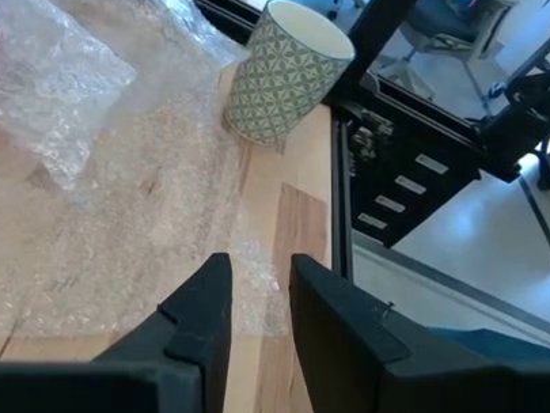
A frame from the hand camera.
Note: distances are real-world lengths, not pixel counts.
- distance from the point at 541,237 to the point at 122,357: 292.5 centimetres
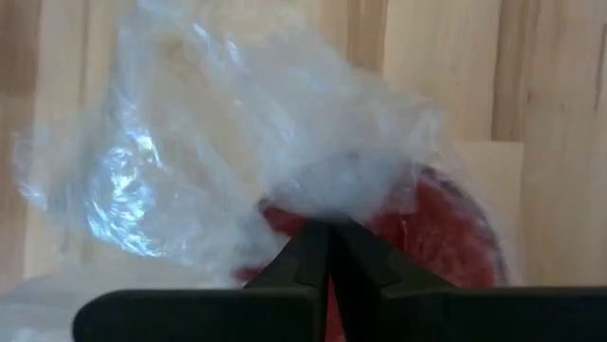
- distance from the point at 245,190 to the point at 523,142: 18.0 centimetres
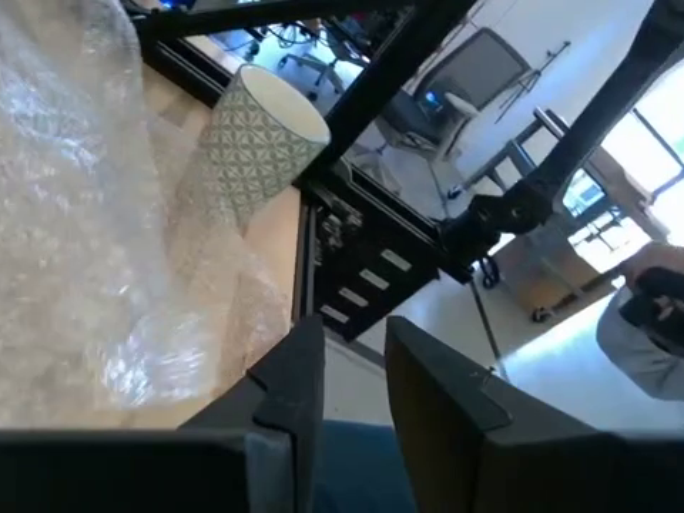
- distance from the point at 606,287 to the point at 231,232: 357.9 centimetres
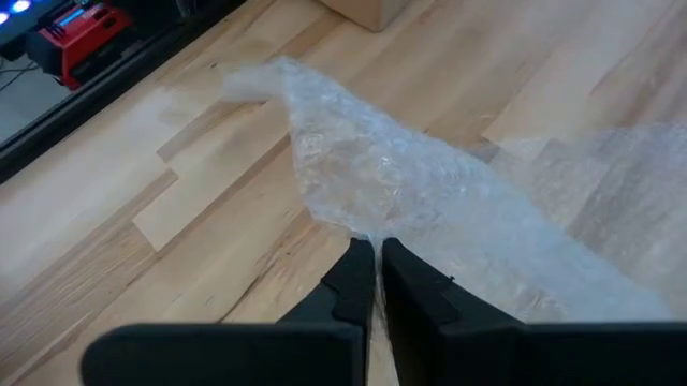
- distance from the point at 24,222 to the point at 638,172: 50.4 centimetres
